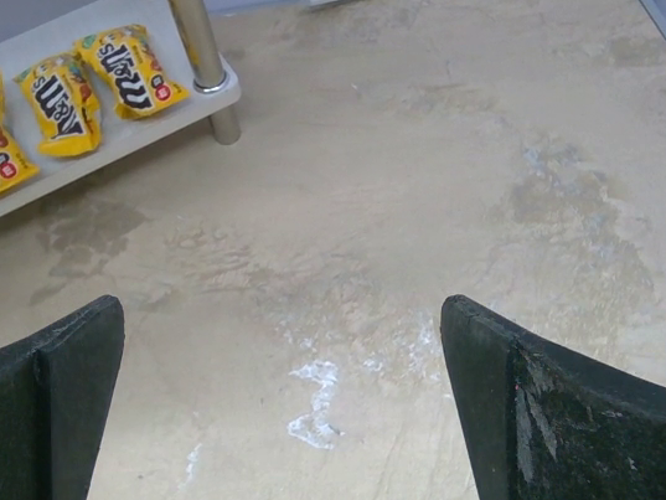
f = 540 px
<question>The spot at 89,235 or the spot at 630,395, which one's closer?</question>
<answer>The spot at 630,395</answer>
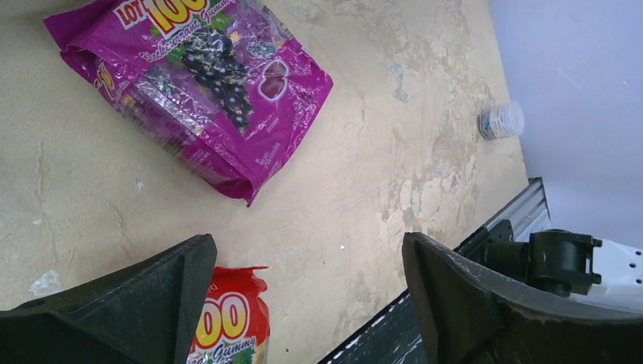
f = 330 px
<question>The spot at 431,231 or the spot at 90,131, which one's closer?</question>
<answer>The spot at 90,131</answer>
